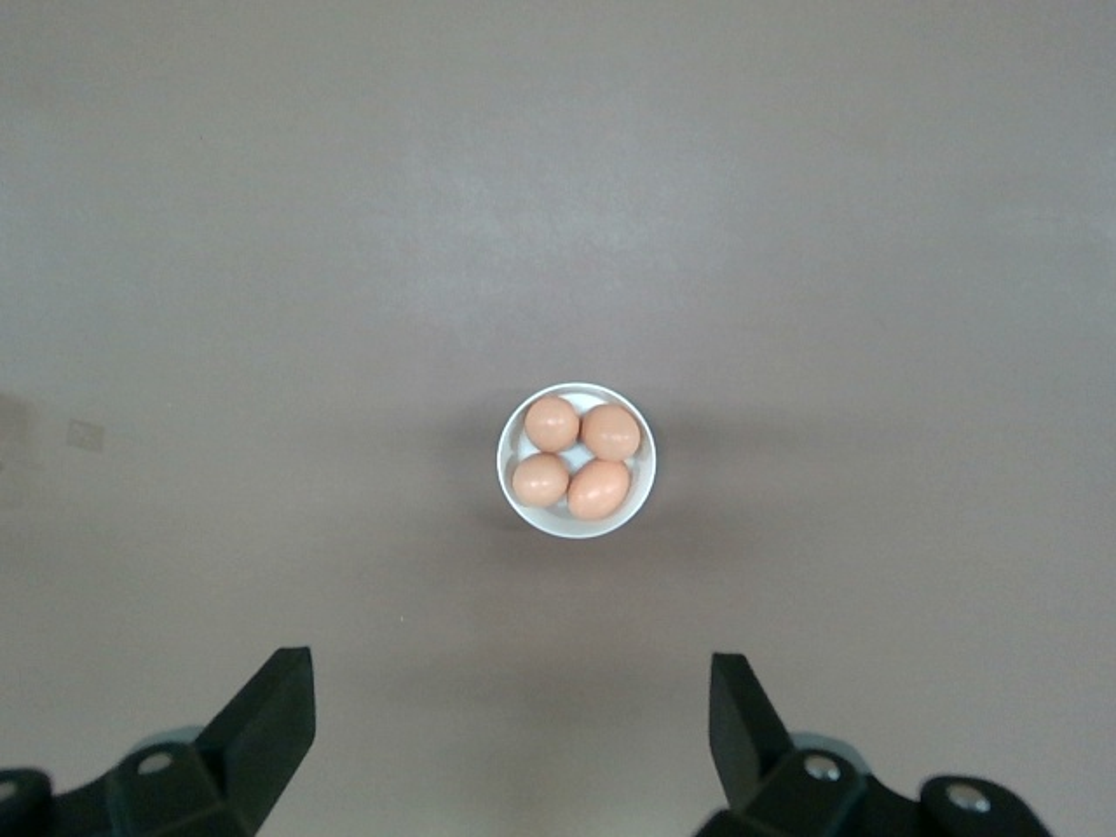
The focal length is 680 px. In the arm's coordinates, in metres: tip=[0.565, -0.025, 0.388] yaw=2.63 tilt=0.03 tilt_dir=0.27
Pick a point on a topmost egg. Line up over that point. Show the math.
Topmost egg: at (551, 422)
Where the gripper would land: (551, 439)
Offset right in the picture ≈ 0.001 m
Offset up in the picture ≈ 0.013 m
Picture right, in the arm's axes = (cos(yaw), sin(yaw)) = (cos(2.63), sin(2.63)) = (-0.872, 0.490)
Picture up, in the arm's axes = (-sin(yaw), cos(yaw)) = (-0.490, -0.872)
Move = offset right * picture right + offset up * picture up = 0.001 * (-0.872, 0.490) + 0.013 * (-0.490, -0.872) = (-0.007, -0.011) m
Goal = tip + move = (0.565, -0.025) + (-0.007, -0.011) = (0.558, -0.036) m
Distance to move = sqrt((-0.007)^2 + (-0.011)^2) = 0.013 m
Lined up before moving (within 0.02 m)? 0.013 < 0.02, so yes
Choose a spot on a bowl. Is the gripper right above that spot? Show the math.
Bowl: at (555, 522)
Where the gripper would land: (551, 439)
Offset right in the picture ≈ 0.002 m
Offset up in the picture ≈ -0.067 m
Picture right, in the arm's axes = (cos(yaw), sin(yaw)) = (cos(2.63), sin(2.63)) = (-0.872, 0.490)
Picture up, in the arm's axes = (-sin(yaw), cos(yaw)) = (-0.490, -0.872)
Move = offset right * picture right + offset up * picture up = 0.002 * (-0.872, 0.490) + (-0.067) * (-0.490, -0.872) = (0.031, 0.059) m
Goal = tip + move = (0.565, -0.025) + (0.031, 0.059) = (0.596, 0.034) m
Distance to move = sqrt(0.031^2 + 0.059^2) = 0.067 m
Lined up (within 0.02 m)? 0.067 >= 0.02, so no
